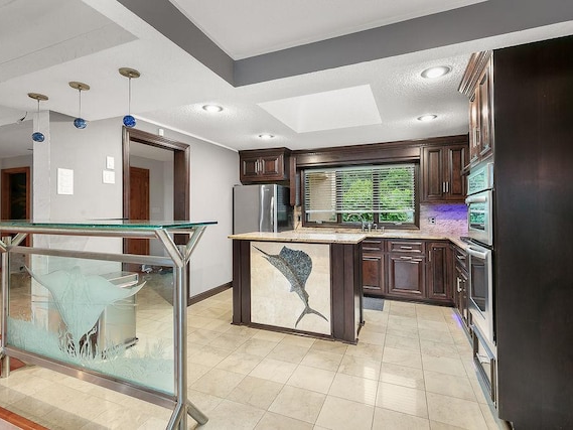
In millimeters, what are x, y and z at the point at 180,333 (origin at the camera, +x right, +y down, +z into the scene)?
(-538, 605, 1505)

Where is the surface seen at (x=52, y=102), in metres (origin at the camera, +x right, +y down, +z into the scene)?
(-1.89, -0.91, 2.38)

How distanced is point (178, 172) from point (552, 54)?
371cm

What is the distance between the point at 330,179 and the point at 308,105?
174 centimetres

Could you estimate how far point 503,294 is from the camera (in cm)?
166

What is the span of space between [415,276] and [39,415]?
3.99 meters

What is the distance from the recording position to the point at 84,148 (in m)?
2.77

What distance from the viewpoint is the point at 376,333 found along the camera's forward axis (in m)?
3.06

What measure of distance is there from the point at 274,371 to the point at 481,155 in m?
2.16

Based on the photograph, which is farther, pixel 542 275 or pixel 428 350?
pixel 428 350

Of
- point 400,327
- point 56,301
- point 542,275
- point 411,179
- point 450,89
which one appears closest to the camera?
point 542,275

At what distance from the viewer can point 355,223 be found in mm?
4944

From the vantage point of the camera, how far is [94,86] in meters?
2.12

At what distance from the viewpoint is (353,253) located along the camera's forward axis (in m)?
2.88

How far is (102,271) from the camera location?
179 cm

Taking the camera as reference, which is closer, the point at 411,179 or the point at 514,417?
the point at 514,417

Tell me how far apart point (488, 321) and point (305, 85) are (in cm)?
195

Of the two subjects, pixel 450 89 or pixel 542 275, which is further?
pixel 450 89

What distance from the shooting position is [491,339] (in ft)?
5.77

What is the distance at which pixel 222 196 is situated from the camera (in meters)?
4.71

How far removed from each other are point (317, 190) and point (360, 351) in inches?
118

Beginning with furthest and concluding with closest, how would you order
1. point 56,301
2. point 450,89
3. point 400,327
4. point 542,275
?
point 400,327 → point 450,89 → point 56,301 → point 542,275

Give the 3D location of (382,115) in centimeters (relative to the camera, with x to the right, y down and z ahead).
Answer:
(103, -107, 320)
